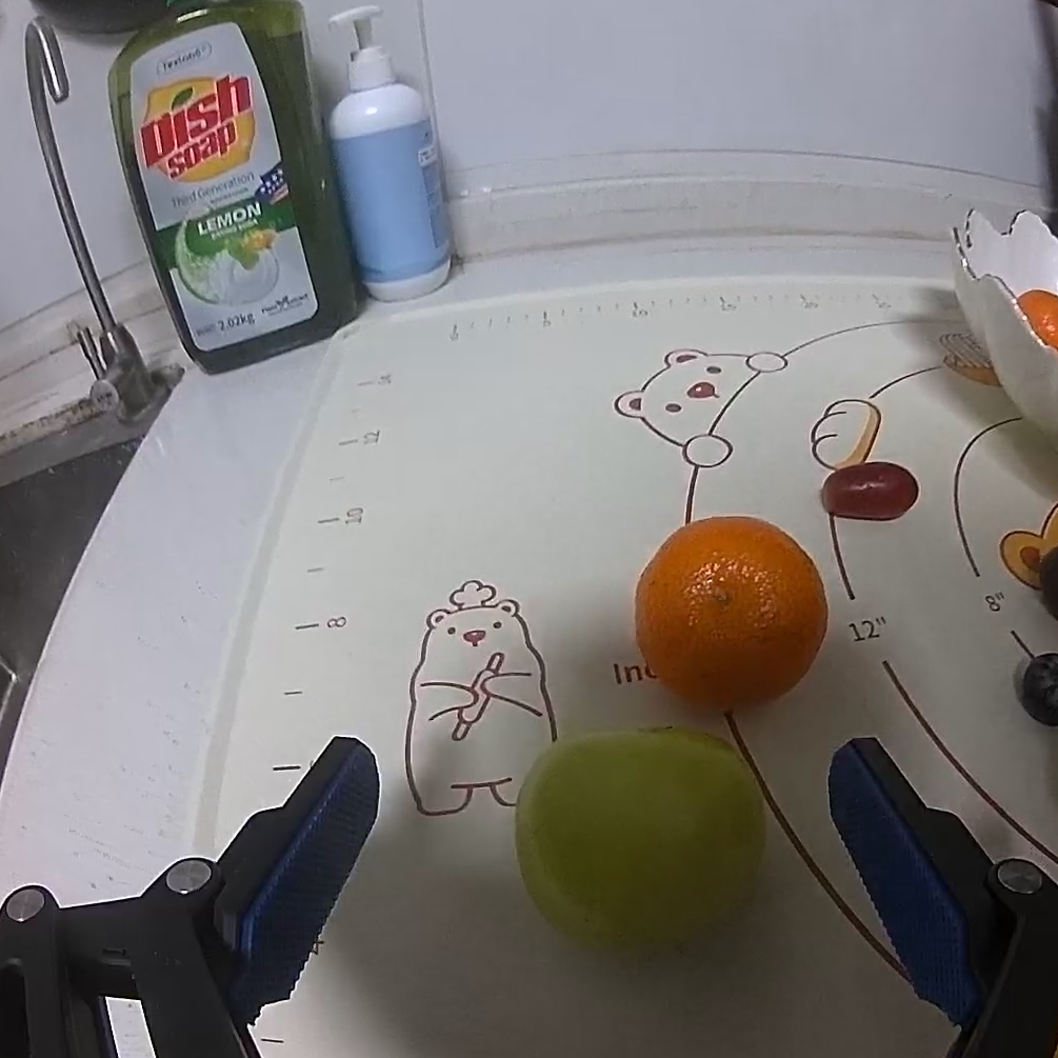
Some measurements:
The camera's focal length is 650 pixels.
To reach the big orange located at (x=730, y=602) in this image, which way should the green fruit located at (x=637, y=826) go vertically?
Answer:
up
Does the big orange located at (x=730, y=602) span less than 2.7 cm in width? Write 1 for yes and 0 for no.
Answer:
0
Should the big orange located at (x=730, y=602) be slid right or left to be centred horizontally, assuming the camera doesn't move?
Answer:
left
